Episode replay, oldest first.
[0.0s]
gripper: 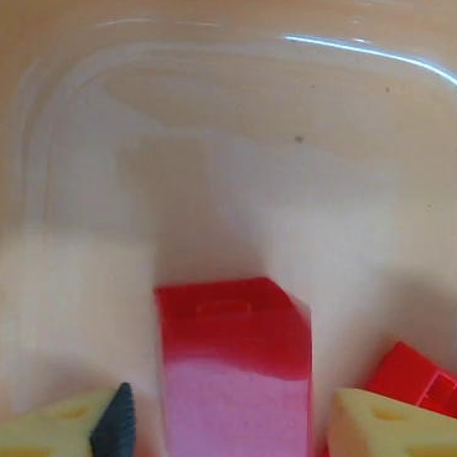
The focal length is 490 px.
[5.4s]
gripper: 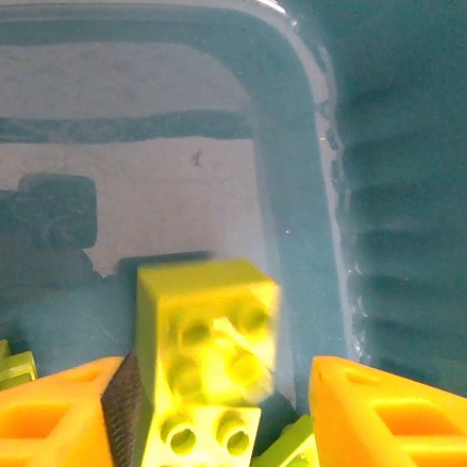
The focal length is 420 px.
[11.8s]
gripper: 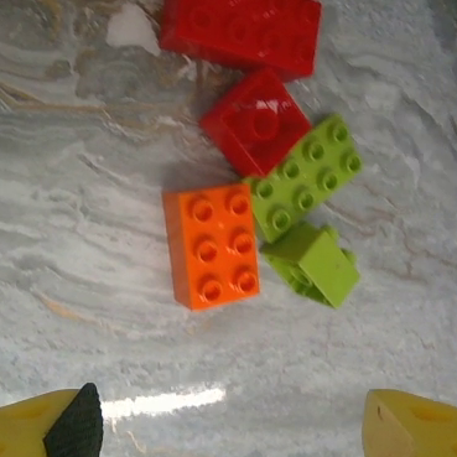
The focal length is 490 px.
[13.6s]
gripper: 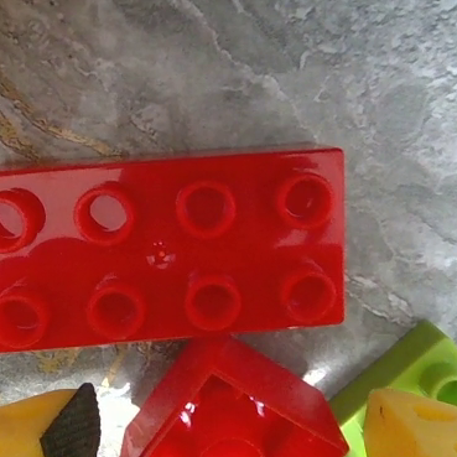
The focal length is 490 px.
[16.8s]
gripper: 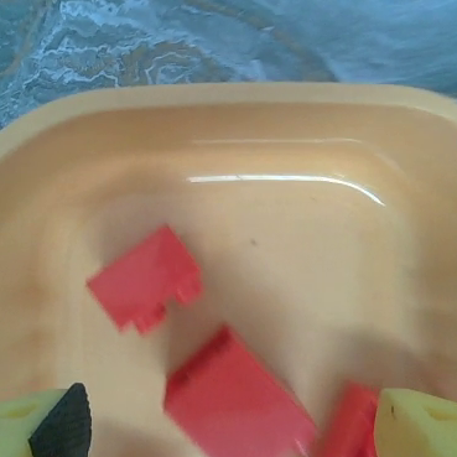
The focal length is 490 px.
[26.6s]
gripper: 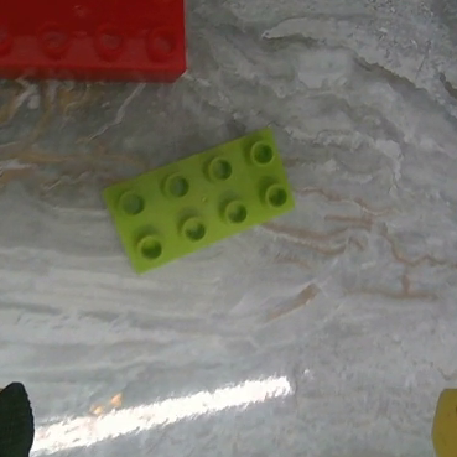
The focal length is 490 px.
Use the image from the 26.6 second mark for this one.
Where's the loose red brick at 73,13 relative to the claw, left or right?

left

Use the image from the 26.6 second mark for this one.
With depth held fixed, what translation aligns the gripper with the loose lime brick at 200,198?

1 cm to the left, then 1 cm up

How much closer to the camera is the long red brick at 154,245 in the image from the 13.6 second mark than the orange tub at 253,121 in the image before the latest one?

6 cm

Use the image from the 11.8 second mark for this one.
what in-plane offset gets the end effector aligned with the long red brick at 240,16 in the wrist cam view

0 cm to the right, then 7 cm up

